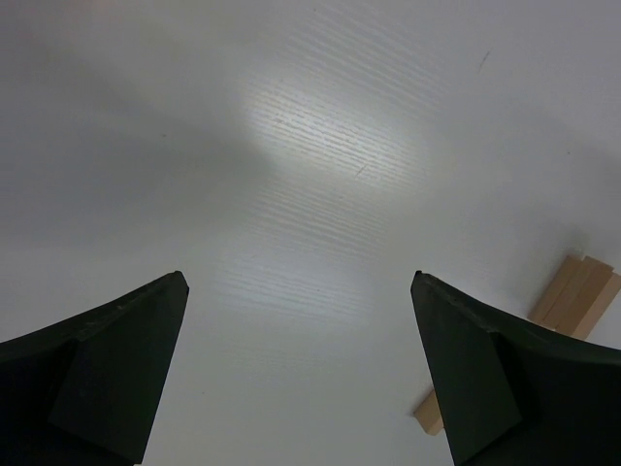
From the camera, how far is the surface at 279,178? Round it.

24cm.

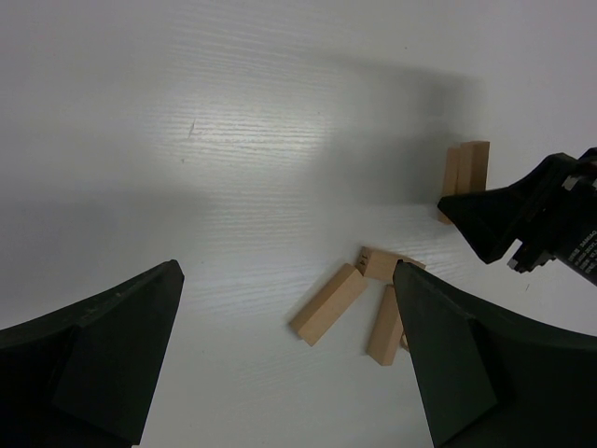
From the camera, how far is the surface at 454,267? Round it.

40cm.

